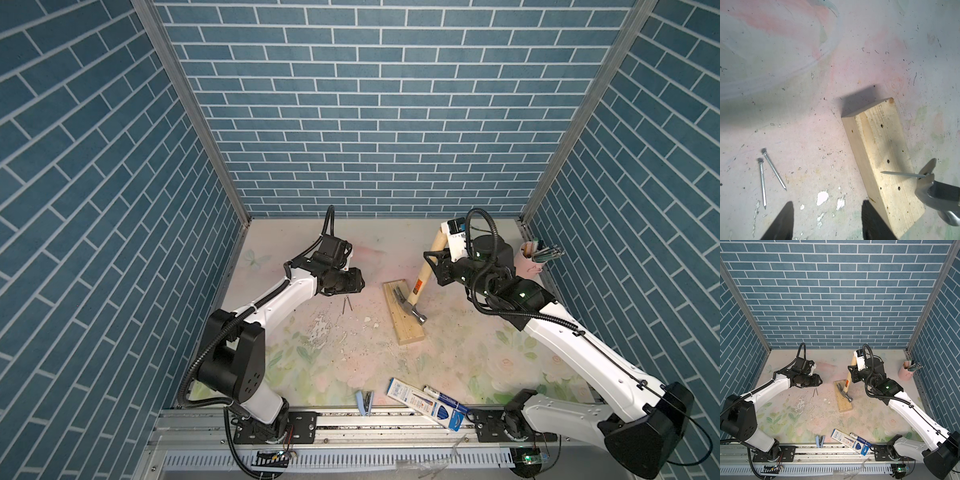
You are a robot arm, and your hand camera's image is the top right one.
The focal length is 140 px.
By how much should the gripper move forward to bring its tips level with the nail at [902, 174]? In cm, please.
9.8 centimetres

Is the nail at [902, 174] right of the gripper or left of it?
Right

